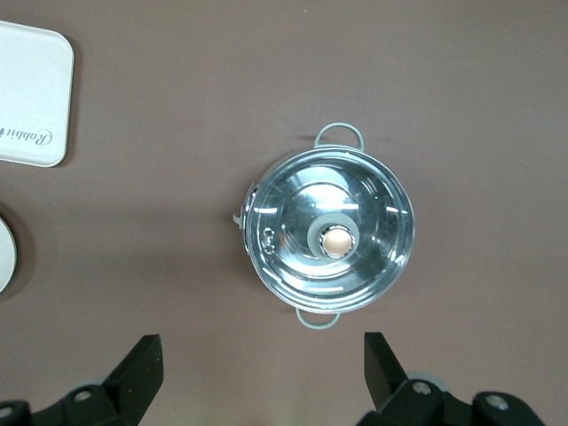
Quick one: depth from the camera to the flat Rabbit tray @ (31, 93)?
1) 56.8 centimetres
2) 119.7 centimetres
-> 1)
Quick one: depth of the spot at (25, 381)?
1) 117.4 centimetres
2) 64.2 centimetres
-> 2)
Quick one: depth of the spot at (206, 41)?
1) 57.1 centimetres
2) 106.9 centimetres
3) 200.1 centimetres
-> 1)
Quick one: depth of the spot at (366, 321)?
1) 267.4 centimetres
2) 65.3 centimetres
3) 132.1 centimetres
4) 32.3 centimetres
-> 2)
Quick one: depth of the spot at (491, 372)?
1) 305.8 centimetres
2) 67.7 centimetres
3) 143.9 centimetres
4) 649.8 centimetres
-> 2)
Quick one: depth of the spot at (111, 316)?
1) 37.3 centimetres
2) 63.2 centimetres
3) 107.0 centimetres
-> 2)
